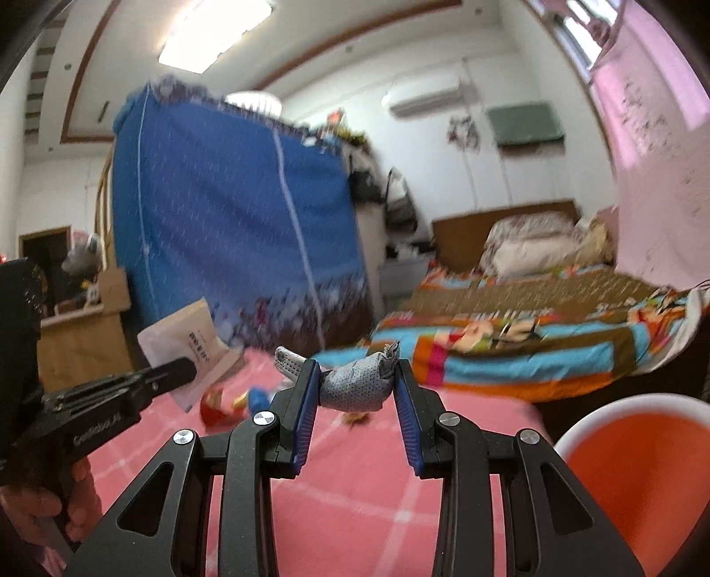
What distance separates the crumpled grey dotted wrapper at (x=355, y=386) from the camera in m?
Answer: 0.11 metres
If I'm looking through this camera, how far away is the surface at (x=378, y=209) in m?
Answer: 2.46 metres
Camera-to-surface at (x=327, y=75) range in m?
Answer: 2.62 metres
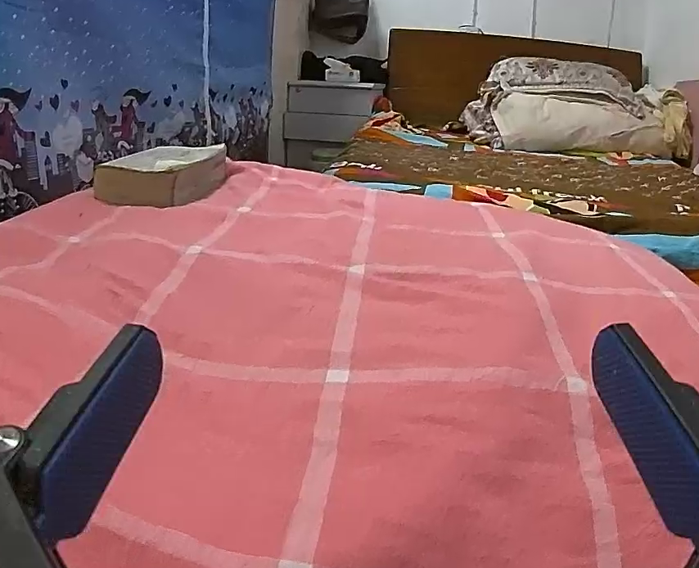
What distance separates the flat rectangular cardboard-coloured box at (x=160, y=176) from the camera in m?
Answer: 0.40 metres
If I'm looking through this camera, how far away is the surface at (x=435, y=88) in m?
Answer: 2.43 metres
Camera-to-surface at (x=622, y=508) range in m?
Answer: 0.15 metres
